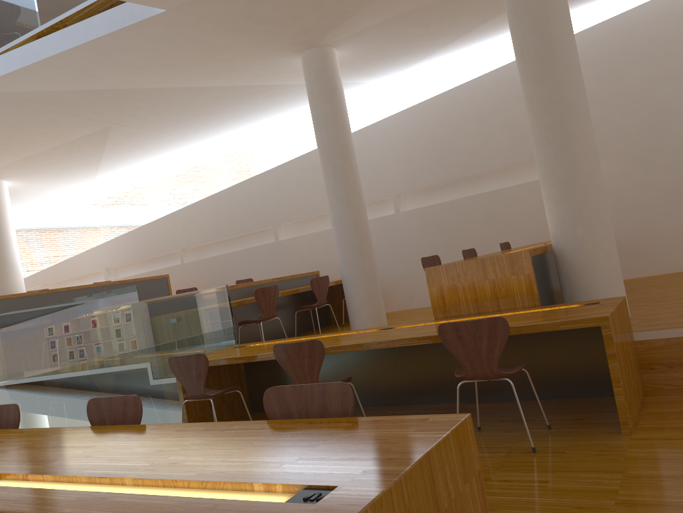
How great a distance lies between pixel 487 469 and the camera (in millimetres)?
2858

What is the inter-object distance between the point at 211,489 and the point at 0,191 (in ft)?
35.6

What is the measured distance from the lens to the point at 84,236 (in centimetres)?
1231

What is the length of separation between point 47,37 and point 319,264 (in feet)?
15.5

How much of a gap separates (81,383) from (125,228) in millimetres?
8051

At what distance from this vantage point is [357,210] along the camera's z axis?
6707 mm

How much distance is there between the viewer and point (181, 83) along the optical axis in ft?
24.4

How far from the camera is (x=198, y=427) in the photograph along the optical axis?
215 cm

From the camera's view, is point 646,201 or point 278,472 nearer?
point 278,472

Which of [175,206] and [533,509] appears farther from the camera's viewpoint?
[175,206]

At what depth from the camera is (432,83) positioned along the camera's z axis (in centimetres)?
814

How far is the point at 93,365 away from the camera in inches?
165

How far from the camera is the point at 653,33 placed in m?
6.63

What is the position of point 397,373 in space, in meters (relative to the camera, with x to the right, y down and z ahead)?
(0.42, 0.88, 4.43)

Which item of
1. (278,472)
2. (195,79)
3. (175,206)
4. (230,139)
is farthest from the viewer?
(175,206)

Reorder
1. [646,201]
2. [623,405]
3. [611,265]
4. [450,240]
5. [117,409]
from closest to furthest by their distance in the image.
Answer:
[117,409] < [623,405] < [611,265] < [646,201] < [450,240]

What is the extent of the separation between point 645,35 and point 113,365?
6501 mm

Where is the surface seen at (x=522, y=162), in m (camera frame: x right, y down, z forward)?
(2.30, -1.19, 7.50)

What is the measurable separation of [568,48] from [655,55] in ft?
10.5

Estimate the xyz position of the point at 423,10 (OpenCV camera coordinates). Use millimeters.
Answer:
(856, -2575, 6198)

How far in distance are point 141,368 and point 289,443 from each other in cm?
312

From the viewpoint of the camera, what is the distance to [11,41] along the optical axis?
253 inches
